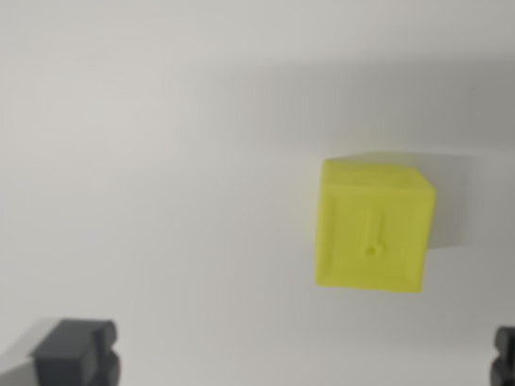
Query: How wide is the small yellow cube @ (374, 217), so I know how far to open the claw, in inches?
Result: 2.2in.
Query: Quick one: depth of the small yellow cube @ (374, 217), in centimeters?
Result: 23.3cm.
